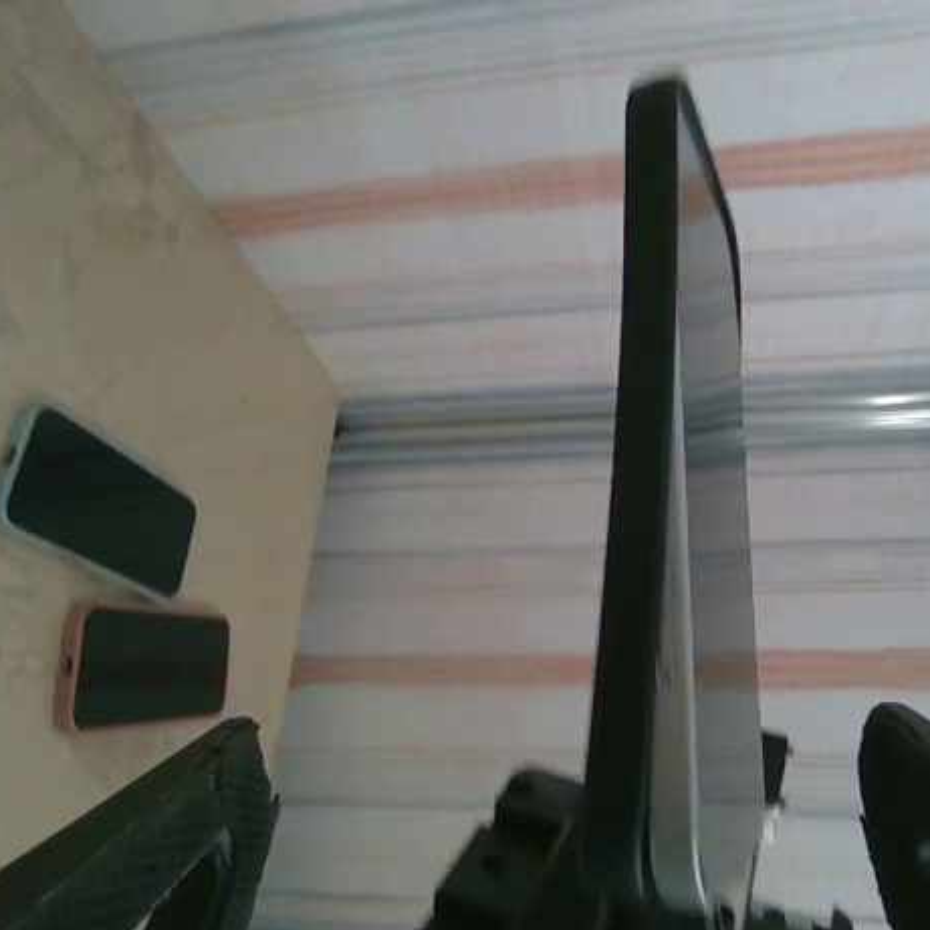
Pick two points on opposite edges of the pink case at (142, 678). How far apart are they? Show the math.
True size ~ 6.8 cm
Edge pixels: (139, 722), (147, 609)
Size in pixels = sqrt((147 - 139)**2 + (722 - 609)**2) = 113 px
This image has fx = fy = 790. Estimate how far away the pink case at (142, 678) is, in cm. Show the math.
Depth = focal length * true size / size in pixels = 790 * 6.8 / 113 = 47.5 cm
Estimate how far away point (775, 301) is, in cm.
66.6
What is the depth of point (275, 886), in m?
0.673
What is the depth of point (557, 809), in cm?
20.9
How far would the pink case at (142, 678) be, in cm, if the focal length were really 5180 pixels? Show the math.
Depth = focal length * true size / size in pixels = 5180 * 6.8 / 113 = 311.7 cm
